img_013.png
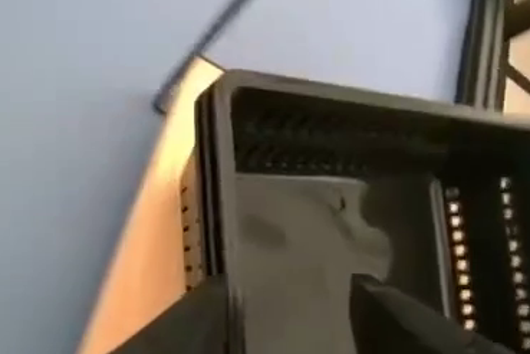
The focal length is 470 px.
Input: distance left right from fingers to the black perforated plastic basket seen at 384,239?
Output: right by 5.5 cm
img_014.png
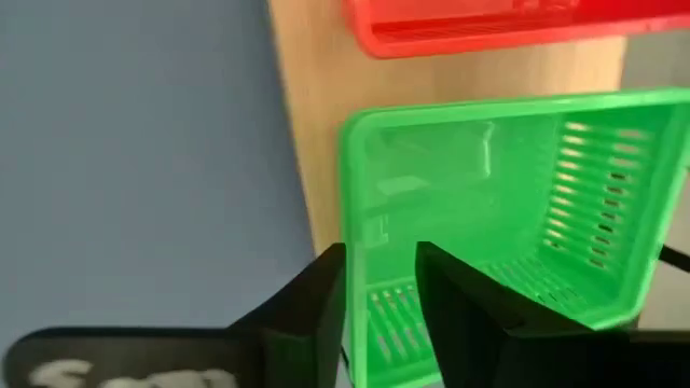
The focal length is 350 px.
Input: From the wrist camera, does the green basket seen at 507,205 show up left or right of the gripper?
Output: right
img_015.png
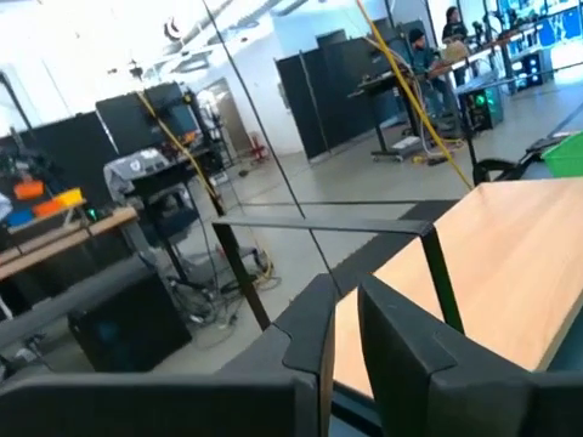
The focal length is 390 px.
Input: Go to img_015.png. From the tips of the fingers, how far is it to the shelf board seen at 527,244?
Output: ~33.7 cm
